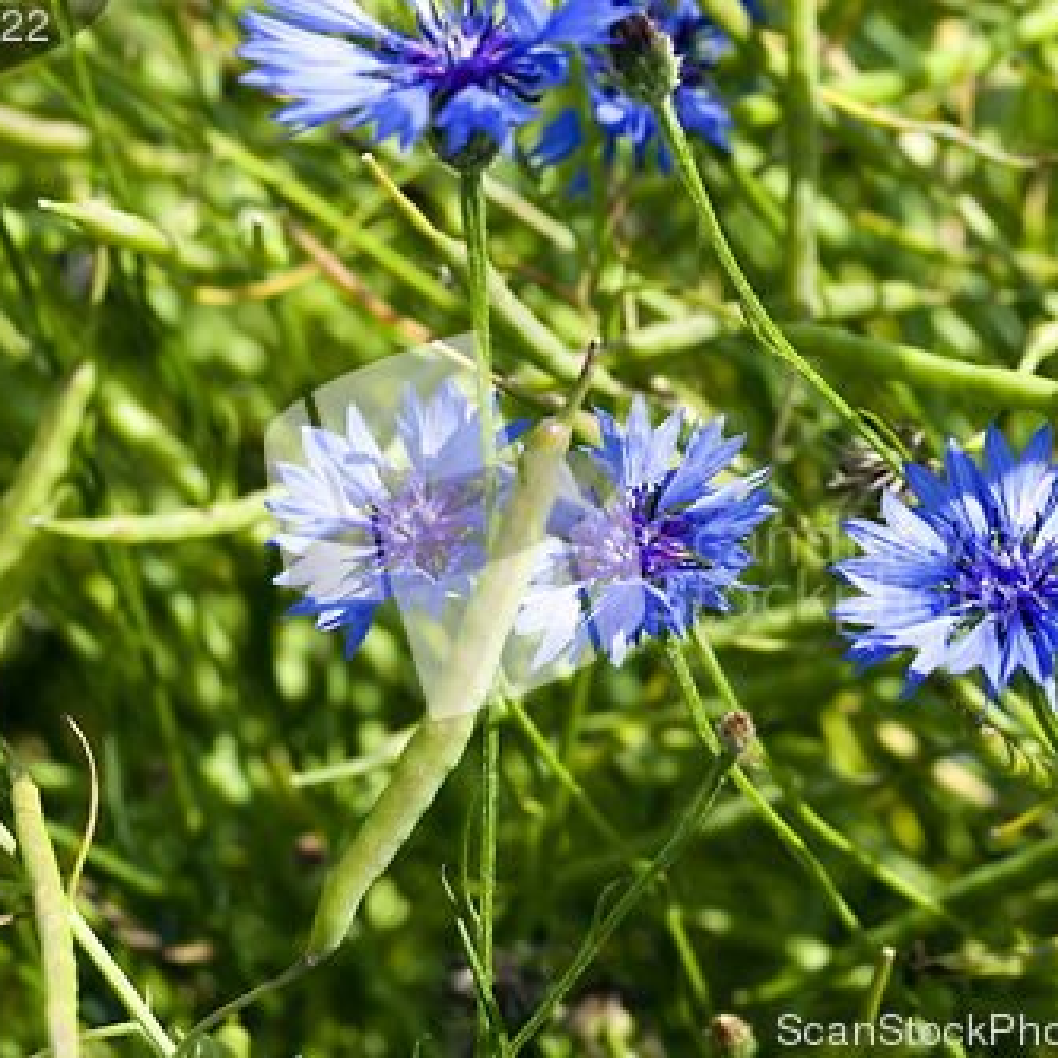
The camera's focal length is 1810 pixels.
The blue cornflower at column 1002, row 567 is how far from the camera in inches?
about 9.4 in
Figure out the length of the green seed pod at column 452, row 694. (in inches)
about 2.7 in
